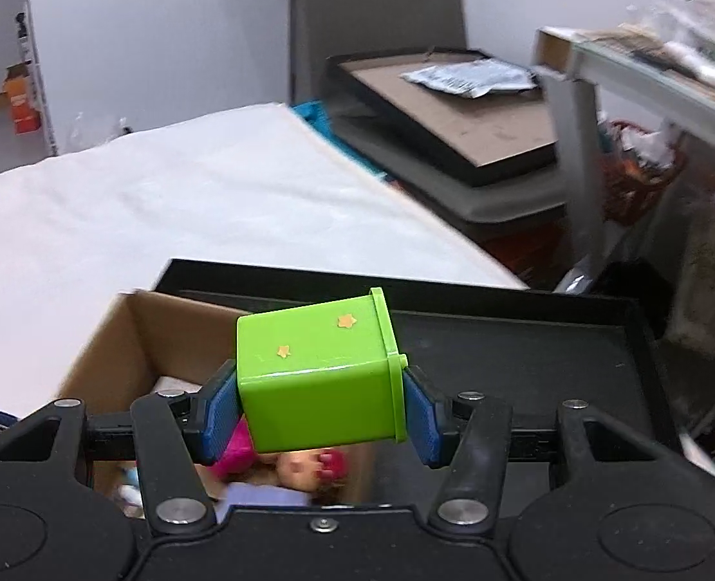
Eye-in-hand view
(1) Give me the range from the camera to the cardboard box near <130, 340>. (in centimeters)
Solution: approx. 27.0 cm
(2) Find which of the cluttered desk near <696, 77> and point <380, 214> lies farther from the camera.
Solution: point <380, 214>
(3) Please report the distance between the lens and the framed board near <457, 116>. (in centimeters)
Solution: approx. 74.2 cm
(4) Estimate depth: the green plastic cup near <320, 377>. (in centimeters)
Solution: approx. 12.1 cm
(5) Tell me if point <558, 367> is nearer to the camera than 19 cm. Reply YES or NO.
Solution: NO
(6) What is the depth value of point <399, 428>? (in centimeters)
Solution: approx. 12.6 cm
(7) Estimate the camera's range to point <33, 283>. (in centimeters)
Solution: approx. 40.3 cm
